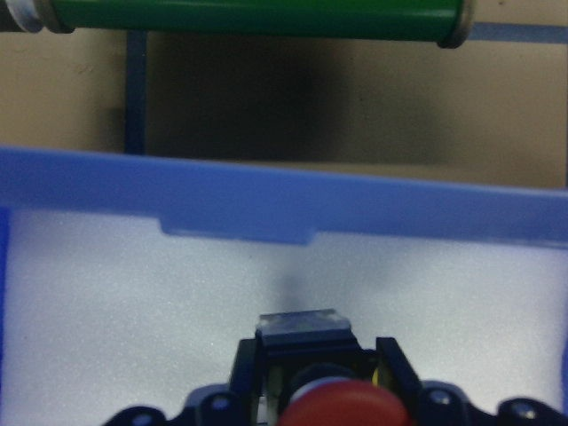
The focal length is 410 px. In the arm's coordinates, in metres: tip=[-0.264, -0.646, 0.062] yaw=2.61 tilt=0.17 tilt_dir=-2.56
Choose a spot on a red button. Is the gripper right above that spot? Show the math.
Red button: at (341, 401)
Where the gripper would land: (316, 361)
Gap right in the image ≈ 0.001 m
Gap up in the image ≈ 0.002 m
Image right, in the arm's axes = (cos(yaw), sin(yaw)) = (cos(2.61), sin(2.61)) = (-0.862, 0.507)
Image up, in the arm's axes = (-sin(yaw), cos(yaw)) = (-0.507, -0.862)
Move = gap right · image right + gap up · image up = 0.001 · (-0.862, 0.507) + 0.002 · (-0.507, -0.862) = (-0.002, -0.001) m
Goal = tip + move = (-0.264, -0.646) + (-0.002, -0.001) = (-0.266, -0.647) m
Distance to move = √((-0.002)² + (-0.001)²) = 0.002 m
Lined up (within 0.02 m)? 0.002 < 0.02, so yes
